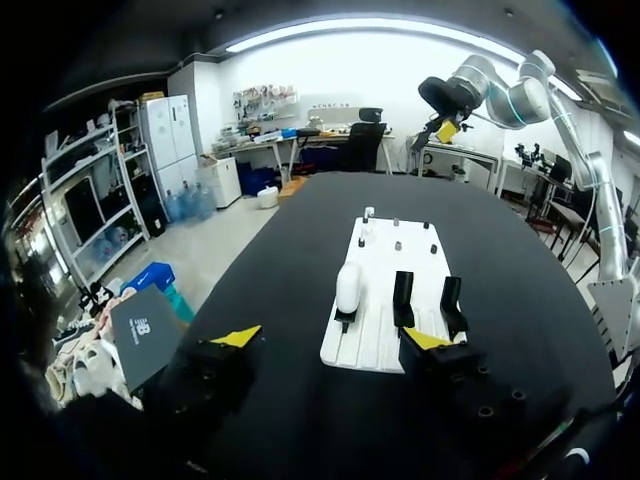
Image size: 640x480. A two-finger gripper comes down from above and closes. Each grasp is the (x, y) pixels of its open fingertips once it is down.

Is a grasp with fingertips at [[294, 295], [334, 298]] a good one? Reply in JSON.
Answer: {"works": false, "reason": "finger_hits_object"}

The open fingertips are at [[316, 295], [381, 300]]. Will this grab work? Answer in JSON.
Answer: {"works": true}

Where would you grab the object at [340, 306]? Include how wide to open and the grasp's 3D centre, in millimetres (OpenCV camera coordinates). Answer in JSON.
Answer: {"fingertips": [[327, 296], [369, 300]], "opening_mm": 44, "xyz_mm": [14, 49, 215]}

